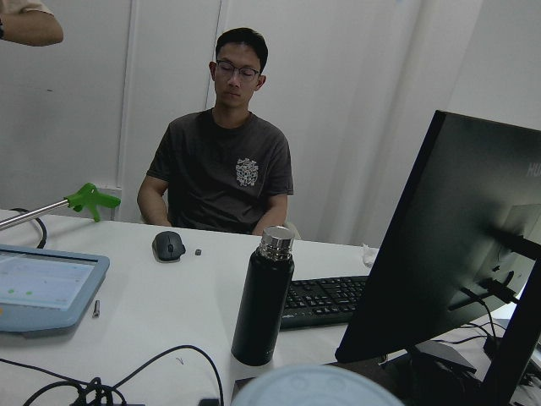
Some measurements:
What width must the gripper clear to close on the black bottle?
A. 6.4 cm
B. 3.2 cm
A. 6.4 cm

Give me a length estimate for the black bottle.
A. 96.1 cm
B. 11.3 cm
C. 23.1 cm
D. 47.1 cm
C. 23.1 cm

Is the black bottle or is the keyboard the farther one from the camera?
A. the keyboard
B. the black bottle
A. the keyboard

